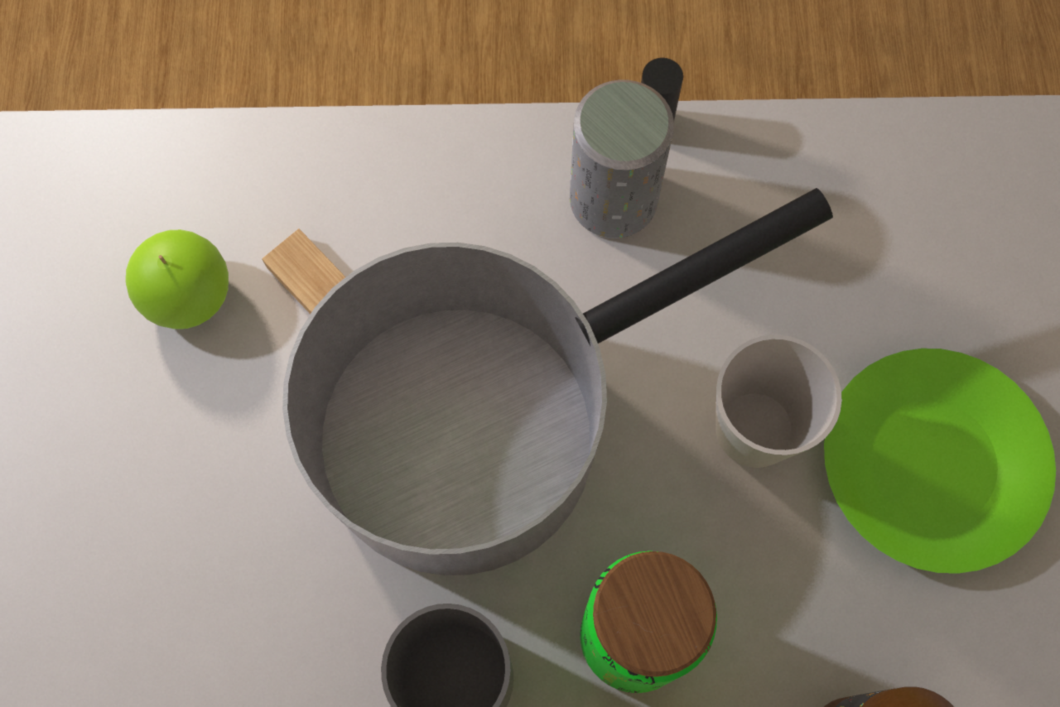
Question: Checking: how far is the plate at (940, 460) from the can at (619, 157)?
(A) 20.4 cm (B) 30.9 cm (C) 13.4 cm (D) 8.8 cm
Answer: (B)

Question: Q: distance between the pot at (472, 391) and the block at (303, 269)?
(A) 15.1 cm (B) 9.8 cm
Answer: (A)

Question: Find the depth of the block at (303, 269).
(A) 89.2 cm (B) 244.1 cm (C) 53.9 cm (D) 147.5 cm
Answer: (A)

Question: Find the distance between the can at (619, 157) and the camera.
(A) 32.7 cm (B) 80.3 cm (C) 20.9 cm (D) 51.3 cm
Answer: (B)

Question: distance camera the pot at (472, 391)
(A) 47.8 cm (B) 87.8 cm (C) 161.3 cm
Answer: (B)

